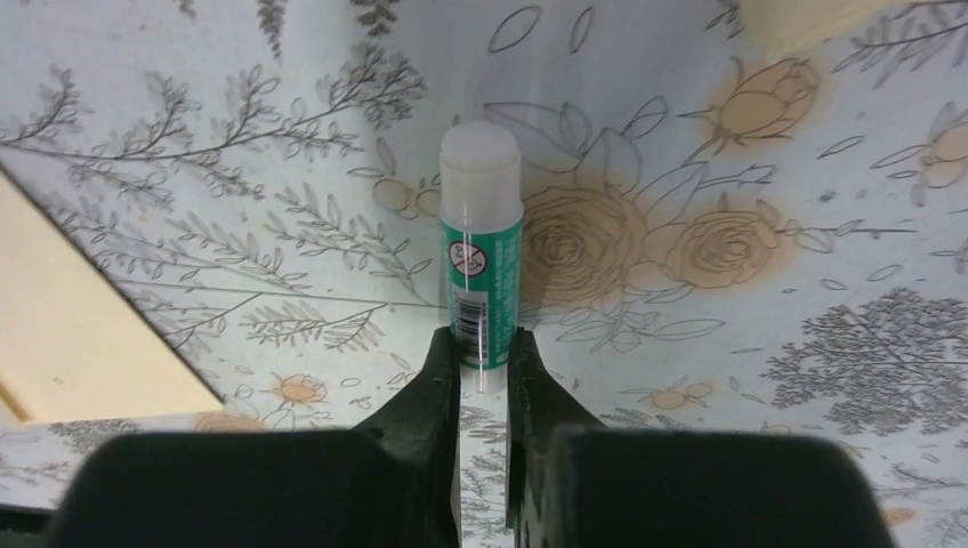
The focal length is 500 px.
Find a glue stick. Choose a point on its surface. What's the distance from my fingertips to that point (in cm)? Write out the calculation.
Where the fingertips would meet: at (485, 340), depth ≈ 14.9 cm
Glue stick: at (482, 208), depth ≈ 10.3 cm
Ahead = object depth − fingertip depth = 10.3 − 14.9 = -4.6 cm
Right of the fingertips ≈ -0.1 cm
Down from the fingertips ≈ -3.3 cm
Distance = √(ahead² + right² + down²) = √((-4.6)² + (-0.1)² + (-3.3)²) = 5.7 cm
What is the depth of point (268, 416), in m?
0.200
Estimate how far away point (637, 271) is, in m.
0.137
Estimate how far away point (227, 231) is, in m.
0.138
